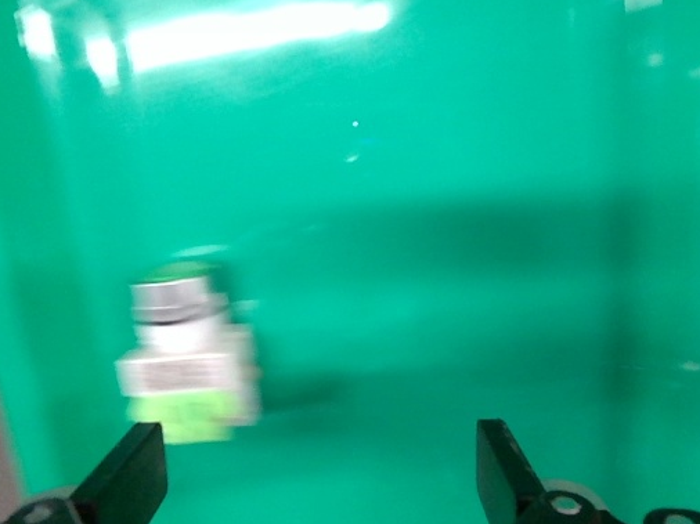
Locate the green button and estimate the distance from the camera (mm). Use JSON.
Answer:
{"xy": [187, 373], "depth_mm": 194}

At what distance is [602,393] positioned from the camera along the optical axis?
216mm

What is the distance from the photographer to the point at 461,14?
0.183 metres

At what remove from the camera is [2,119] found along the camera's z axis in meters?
0.190

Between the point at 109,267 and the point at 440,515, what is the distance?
175 millimetres

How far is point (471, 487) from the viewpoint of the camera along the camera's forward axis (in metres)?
0.231

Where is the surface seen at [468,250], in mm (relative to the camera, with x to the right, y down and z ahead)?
(45, -4, 205)

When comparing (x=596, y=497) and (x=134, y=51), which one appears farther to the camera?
(x=596, y=497)

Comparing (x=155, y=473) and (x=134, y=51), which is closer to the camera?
(x=155, y=473)

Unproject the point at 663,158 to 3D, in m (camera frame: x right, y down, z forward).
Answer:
(0.107, -0.035, 0.180)

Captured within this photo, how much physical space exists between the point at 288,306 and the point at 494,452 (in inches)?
4.24

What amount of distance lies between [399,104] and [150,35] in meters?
0.092

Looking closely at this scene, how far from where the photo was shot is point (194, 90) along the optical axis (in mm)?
194

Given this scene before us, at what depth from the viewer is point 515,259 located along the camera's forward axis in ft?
0.671

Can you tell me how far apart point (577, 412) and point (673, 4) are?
0.154m

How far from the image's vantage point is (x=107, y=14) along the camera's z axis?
0.189m

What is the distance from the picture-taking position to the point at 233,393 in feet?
0.644

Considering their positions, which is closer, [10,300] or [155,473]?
[155,473]
